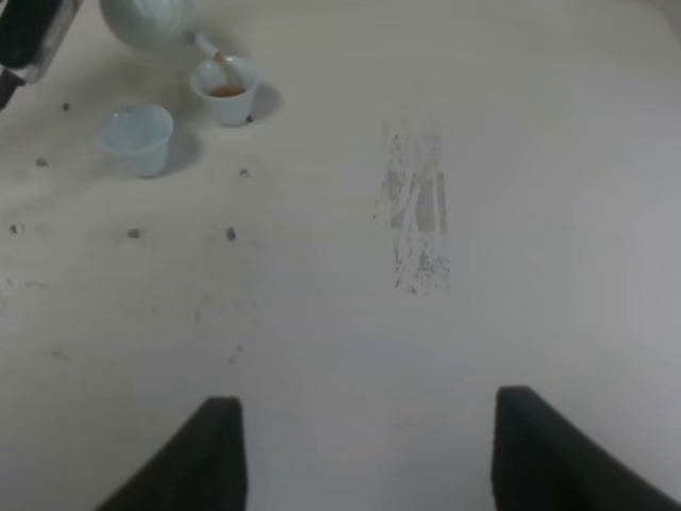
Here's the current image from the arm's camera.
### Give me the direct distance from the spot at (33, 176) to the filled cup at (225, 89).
16.7 cm

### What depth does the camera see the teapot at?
47.2 cm

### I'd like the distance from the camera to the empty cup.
50.8 cm

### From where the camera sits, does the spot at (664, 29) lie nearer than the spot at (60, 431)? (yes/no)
no

